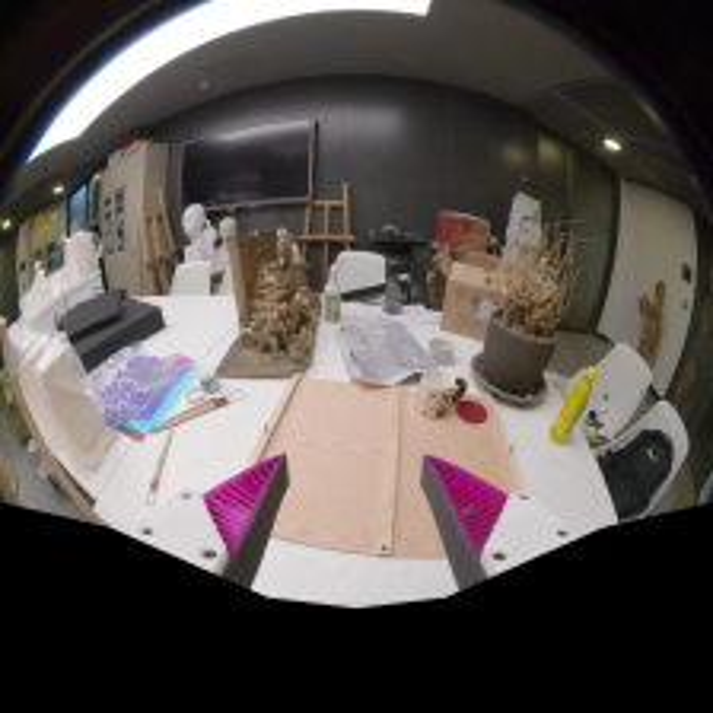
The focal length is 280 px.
From the lens, the white table seen at x=351, y=580 is about 32.7 cm away.
From the lens, the beige mat seen at x=351, y=440 is about 59.3 cm away.
From the lens, the surface at x=475, y=259 is about 105.9 cm away.
From the lens, the wooden model seen at x=281, y=310 is about 77.7 cm away.
